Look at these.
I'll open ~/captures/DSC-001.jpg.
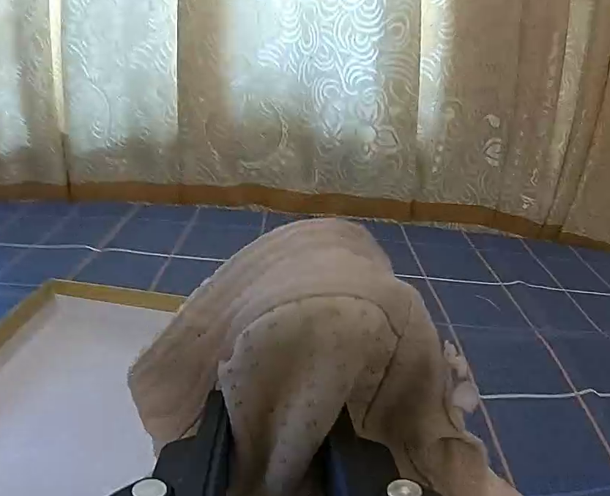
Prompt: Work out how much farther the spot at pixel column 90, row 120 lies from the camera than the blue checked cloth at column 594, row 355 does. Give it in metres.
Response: 0.203 m farther.

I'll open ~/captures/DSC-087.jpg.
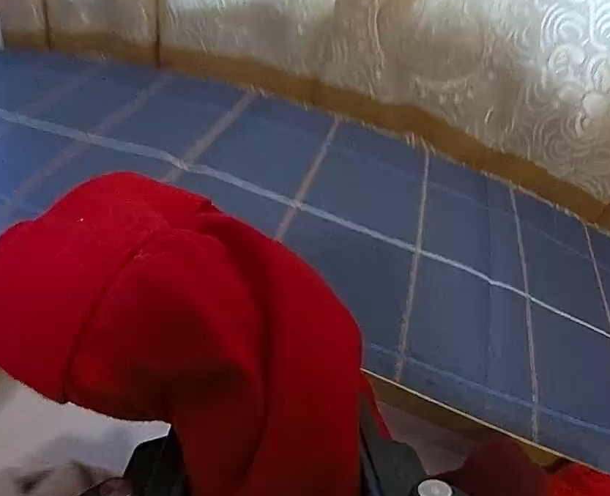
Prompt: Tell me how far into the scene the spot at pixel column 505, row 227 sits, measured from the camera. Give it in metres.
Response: Estimated at 0.352 m.

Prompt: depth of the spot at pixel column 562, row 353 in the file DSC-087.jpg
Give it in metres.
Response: 0.263 m.

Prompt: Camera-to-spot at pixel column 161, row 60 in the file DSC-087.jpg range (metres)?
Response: It's about 0.438 m away.

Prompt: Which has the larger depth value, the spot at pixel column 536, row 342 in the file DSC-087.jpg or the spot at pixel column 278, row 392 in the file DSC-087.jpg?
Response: The spot at pixel column 536, row 342 in the file DSC-087.jpg, by depth.

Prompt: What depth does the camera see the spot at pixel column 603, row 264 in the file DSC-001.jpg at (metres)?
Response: Around 0.543 m.

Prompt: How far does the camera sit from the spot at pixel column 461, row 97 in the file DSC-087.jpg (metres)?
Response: It's about 0.371 m away.

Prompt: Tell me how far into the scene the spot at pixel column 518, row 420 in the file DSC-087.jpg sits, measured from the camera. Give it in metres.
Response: Approximately 0.219 m.

